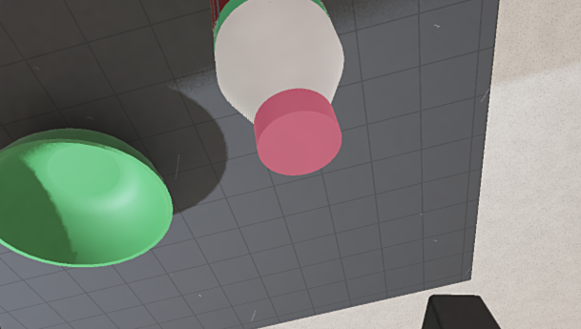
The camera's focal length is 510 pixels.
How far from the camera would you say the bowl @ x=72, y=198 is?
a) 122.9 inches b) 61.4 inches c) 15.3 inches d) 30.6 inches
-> c) 15.3 inches
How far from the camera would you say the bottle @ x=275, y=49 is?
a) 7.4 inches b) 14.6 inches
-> a) 7.4 inches
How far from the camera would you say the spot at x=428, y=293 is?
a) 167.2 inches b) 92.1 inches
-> b) 92.1 inches
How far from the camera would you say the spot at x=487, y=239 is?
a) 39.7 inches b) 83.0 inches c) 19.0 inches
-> b) 83.0 inches
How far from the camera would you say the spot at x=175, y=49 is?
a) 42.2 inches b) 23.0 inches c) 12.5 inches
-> c) 12.5 inches
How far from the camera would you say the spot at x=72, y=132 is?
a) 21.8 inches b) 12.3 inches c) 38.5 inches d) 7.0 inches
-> b) 12.3 inches
